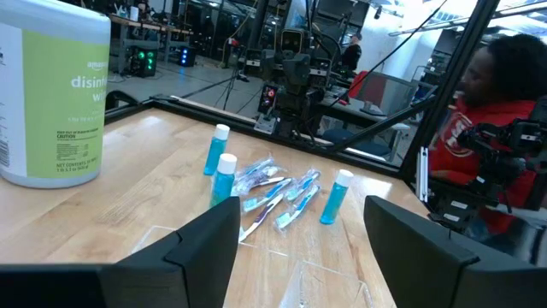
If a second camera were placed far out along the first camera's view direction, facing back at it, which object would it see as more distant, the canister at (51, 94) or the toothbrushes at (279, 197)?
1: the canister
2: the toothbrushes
1
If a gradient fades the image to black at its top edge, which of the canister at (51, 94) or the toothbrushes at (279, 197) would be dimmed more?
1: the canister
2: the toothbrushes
1
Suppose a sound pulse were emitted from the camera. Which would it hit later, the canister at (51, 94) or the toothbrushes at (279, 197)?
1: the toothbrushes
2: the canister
1
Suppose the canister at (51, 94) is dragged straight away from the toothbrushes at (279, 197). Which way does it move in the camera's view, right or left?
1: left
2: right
1
